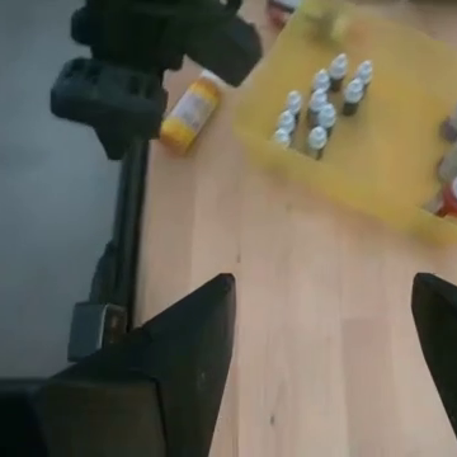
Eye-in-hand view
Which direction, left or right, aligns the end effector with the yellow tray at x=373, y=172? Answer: right
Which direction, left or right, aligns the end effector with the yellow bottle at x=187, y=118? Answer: left
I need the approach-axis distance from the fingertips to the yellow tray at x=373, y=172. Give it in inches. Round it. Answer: roughly 13 inches
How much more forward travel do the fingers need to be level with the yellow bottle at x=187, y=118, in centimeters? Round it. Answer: roughly 33 centimeters
